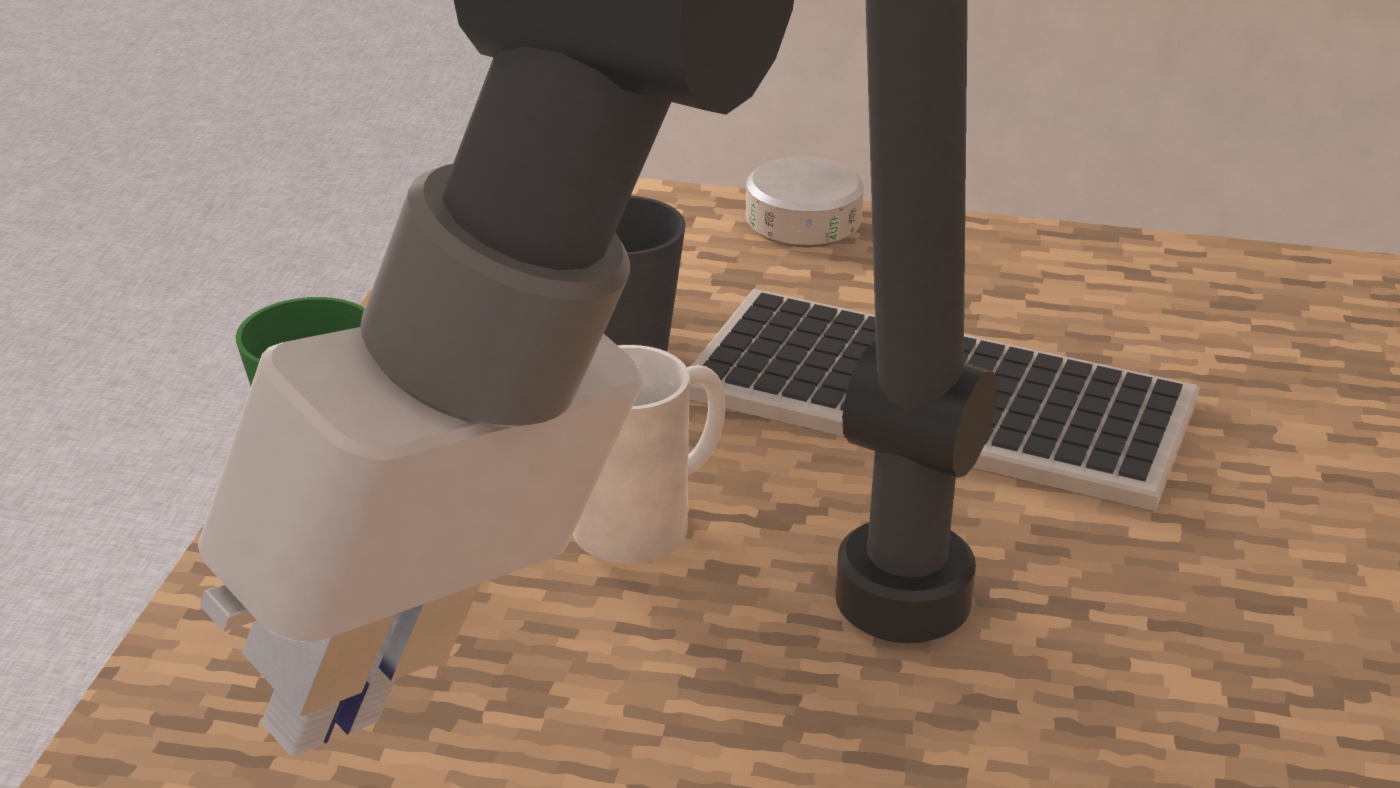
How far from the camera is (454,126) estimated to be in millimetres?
3315

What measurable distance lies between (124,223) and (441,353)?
268.3 centimetres

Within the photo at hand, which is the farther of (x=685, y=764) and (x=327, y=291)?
(x=327, y=291)

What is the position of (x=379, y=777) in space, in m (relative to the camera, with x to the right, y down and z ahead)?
(-0.153, 0.183, 0.914)

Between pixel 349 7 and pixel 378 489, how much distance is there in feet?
11.386

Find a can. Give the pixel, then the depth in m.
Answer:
[804, 201], 1.355 m

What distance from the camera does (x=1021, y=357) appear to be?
1.215 meters

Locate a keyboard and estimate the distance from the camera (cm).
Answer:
[1036, 410], 116.3 cm

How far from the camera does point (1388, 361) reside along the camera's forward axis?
124.9 cm

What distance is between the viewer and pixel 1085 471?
1.114 metres

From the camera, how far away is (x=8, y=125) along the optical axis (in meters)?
3.294

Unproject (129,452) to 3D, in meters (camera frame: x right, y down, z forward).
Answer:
(-0.736, 0.075, 2.463)

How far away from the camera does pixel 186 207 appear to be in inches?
119.83

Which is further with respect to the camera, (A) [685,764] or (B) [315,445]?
(A) [685,764]

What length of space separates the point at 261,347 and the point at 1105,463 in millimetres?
502

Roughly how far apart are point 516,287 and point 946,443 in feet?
1.672

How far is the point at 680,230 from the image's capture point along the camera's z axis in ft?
3.859

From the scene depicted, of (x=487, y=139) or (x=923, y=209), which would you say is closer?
(x=487, y=139)

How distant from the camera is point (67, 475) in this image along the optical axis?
7.931 ft
